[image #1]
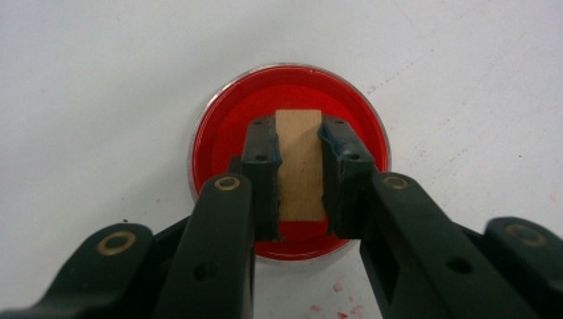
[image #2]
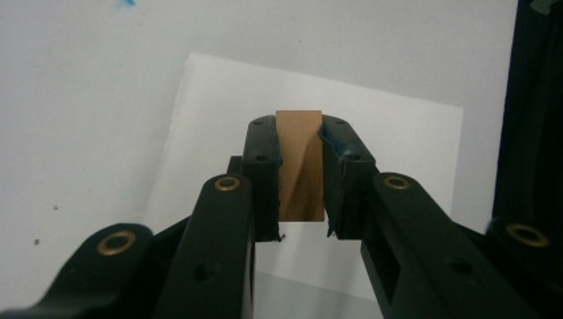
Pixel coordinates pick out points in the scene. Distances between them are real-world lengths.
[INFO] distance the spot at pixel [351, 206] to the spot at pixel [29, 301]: 16.1 cm
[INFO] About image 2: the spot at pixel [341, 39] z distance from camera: 16.5 cm
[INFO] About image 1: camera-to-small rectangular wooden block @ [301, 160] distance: 10.2 cm
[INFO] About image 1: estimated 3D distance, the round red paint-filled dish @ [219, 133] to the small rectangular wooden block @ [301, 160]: 3.6 cm
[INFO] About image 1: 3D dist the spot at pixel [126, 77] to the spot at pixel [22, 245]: 8.3 cm
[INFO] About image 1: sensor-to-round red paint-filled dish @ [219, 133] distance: 11.5 cm
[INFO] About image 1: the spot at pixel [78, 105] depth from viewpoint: 12.7 cm
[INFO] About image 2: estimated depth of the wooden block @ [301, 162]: 10.4 cm
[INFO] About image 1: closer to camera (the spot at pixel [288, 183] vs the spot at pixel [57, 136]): the spot at pixel [288, 183]
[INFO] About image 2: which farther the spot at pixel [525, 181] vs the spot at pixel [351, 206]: the spot at pixel [525, 181]
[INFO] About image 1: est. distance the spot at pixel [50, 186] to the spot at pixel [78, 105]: 3.7 cm
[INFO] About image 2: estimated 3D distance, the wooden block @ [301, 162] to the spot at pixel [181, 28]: 12.2 cm
